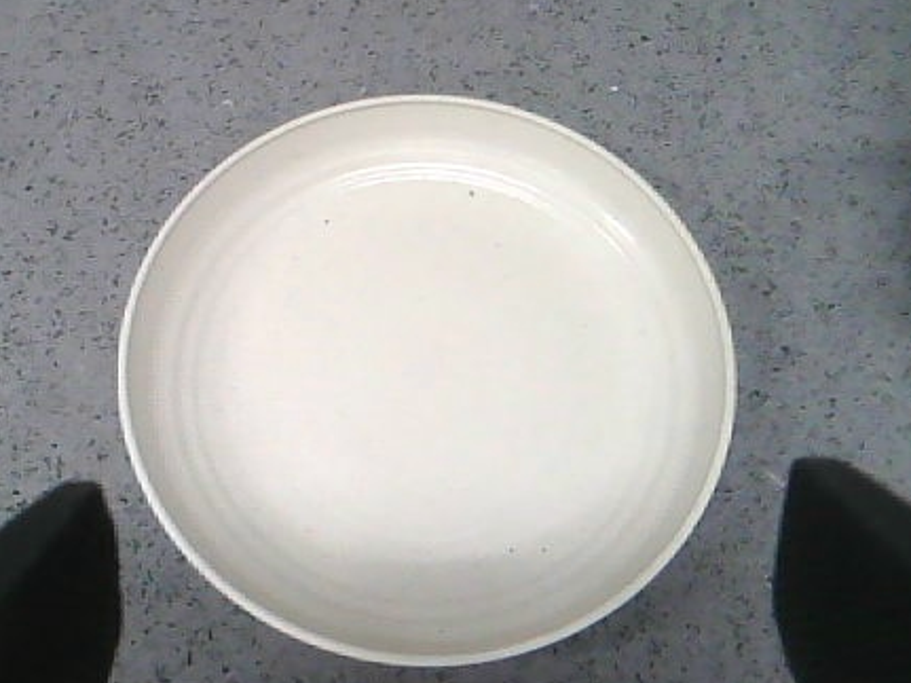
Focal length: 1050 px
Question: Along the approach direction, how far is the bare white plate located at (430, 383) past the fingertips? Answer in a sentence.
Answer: I'd say 0.208 m.

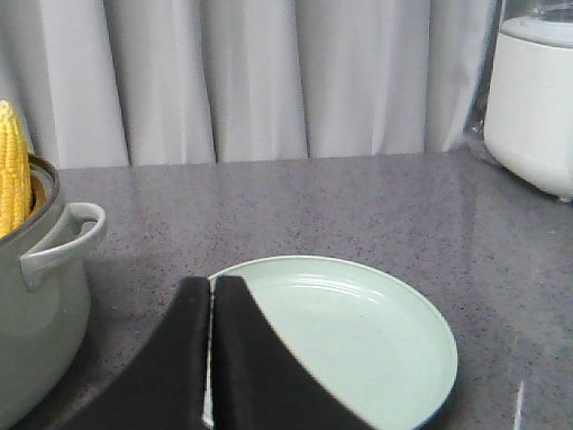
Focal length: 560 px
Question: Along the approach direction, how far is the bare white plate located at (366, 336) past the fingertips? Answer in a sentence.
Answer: I'd say 0.234 m.

